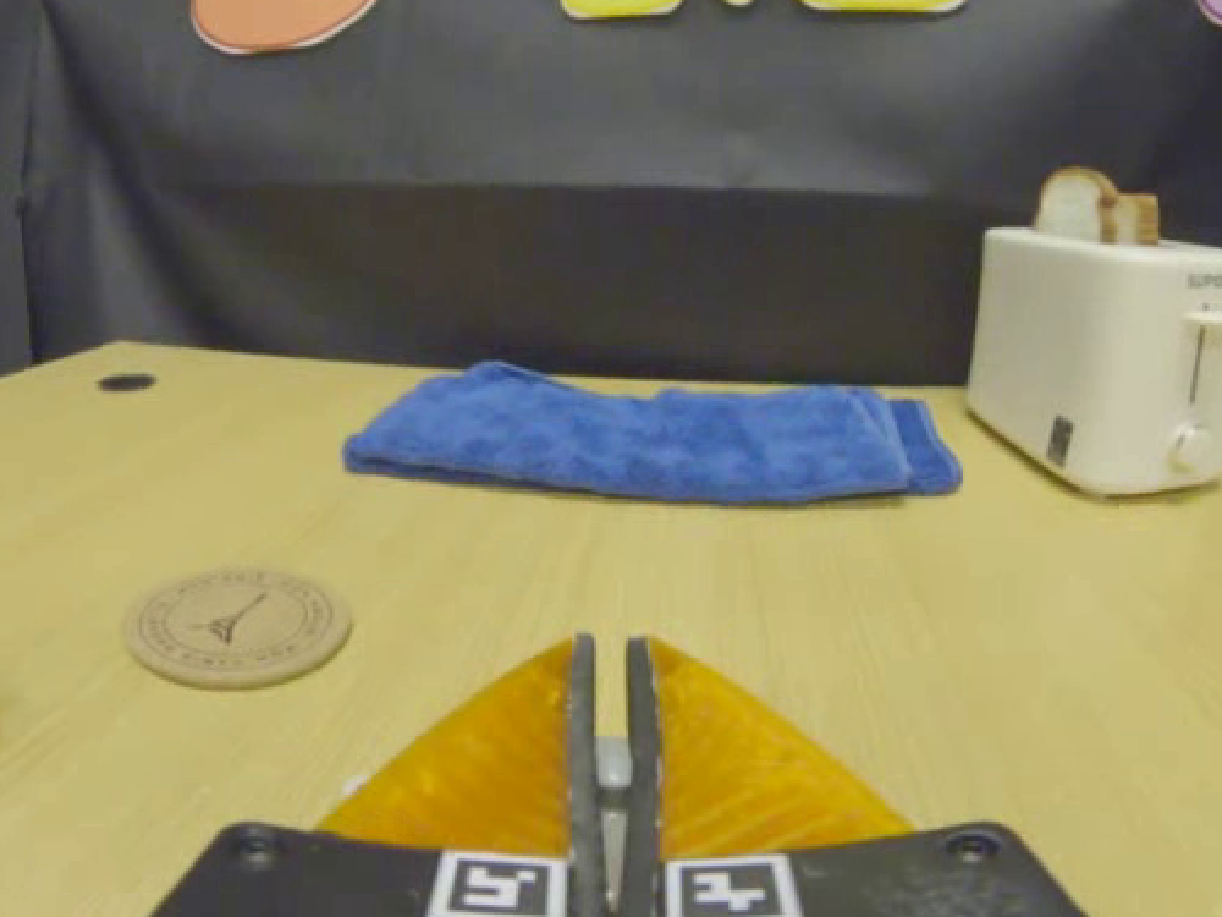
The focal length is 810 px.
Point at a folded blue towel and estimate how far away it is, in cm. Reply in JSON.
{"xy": [648, 434], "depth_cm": 49.9}
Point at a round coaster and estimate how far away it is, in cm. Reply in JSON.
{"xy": [238, 624], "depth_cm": 27.3}
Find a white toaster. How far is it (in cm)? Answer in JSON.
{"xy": [1113, 360], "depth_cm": 39.5}
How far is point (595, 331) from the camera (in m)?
0.752
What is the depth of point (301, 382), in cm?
68.1
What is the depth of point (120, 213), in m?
0.856
